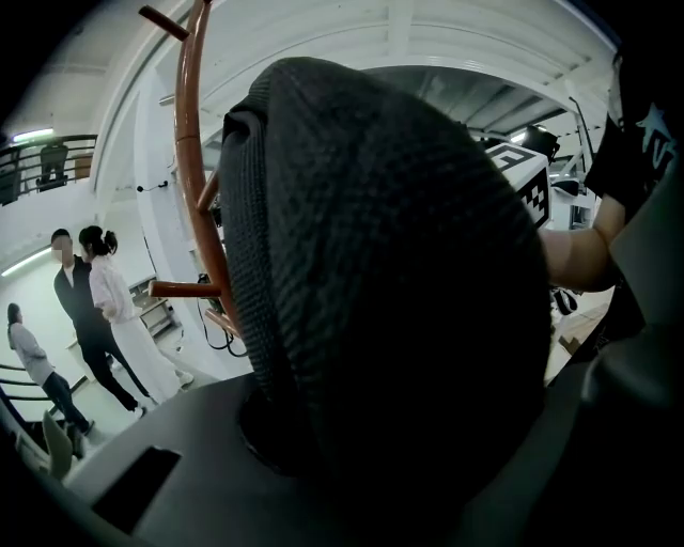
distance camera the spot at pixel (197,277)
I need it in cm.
67.2
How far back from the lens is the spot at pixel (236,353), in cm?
78.1
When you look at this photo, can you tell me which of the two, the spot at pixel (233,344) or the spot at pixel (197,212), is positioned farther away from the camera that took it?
spot at pixel (233,344)
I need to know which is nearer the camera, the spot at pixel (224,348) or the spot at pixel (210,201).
spot at pixel (210,201)
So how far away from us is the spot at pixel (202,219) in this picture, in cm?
15.3
